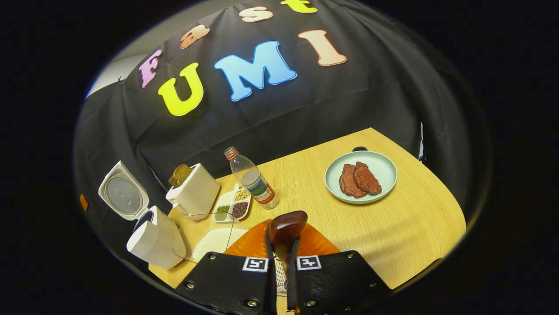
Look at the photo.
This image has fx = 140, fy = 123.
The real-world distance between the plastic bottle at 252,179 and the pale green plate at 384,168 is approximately 35.2 centimetres.
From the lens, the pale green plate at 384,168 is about 31.0 centimetres away.
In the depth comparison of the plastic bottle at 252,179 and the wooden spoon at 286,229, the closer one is the wooden spoon.
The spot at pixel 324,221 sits 28.1 centimetres from the camera.
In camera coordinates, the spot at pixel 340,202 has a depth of 30.5 centimetres.
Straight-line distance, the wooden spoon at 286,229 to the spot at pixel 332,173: 32.7 centimetres.
